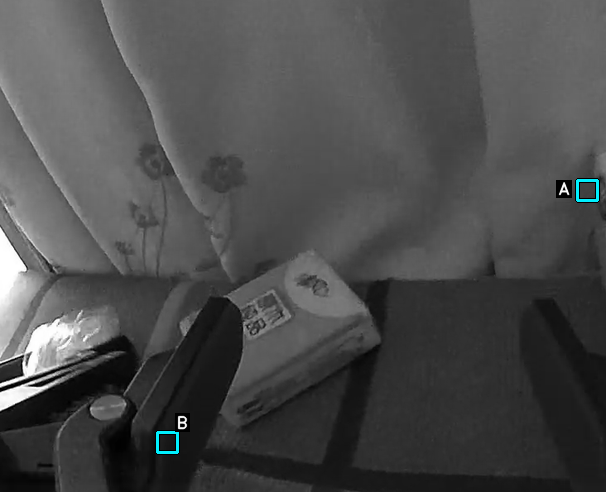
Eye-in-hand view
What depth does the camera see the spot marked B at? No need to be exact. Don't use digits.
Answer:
Three inches
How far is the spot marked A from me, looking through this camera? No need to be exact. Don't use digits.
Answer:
Seven inches
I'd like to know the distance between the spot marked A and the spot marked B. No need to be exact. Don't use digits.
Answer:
Seven inches
